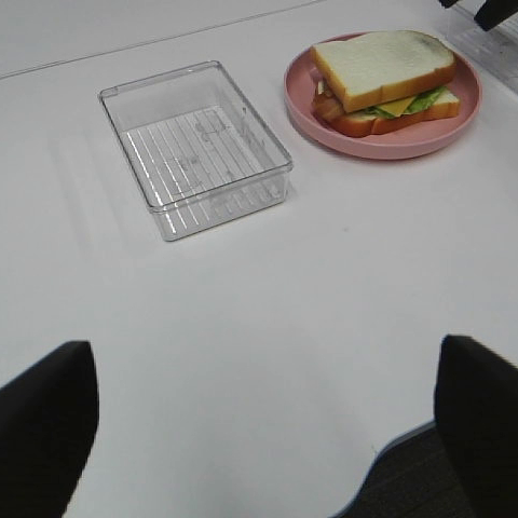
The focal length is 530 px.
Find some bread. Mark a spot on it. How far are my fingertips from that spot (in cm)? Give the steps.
Where the fingertips would meet: at (264, 375), depth ≈ 12.1 cm
Bread: at (370, 69), depth ≈ 54.4 cm
Forward = object depth − fingertip depth = 54.4 − 12.1 = 42.3 cm
Right of the fingertips ≈ 10.8 cm
Down from the fingertips ≈ -20.1 cm
Straight-line distance = √(forward² + right² + down²) = √(42.3² + 10.8² + (-20.1)²) = 48.1 cm
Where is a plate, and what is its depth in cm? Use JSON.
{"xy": [425, 137], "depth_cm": 54.9}
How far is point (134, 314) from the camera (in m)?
0.43
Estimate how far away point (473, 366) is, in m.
0.10
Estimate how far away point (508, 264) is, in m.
0.45
